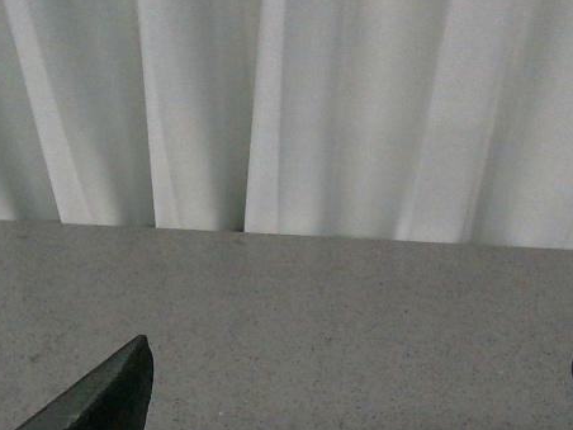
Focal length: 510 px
<question>Which has the larger distance to the camera, the surface at x=415, y=203 or the surface at x=167, y=414?</question>
<answer>the surface at x=415, y=203</answer>
<question>Is the surface at x=388, y=71 less than 120 centimetres away from where the picture was taken?</question>
<answer>yes</answer>
<question>Camera-to-surface at x=261, y=88 range? No need to be exact. Spell it out.</question>
<answer>fifty-seven centimetres</answer>
<question>Next: the surface at x=495, y=428 or the surface at x=249, y=297, which is closer to the camera?</question>
<answer>the surface at x=495, y=428</answer>
<question>How far away does the surface at x=105, y=17 sit from the point where this was shot? No need to be exact. Spell it out.</question>
<answer>fifty-eight centimetres</answer>
<question>How far would I have to move to get from the surface at x=167, y=414 to the surface at x=105, y=17 in a straight line? No need to be exact. Spell it out.</question>
<answer>forty-three centimetres</answer>
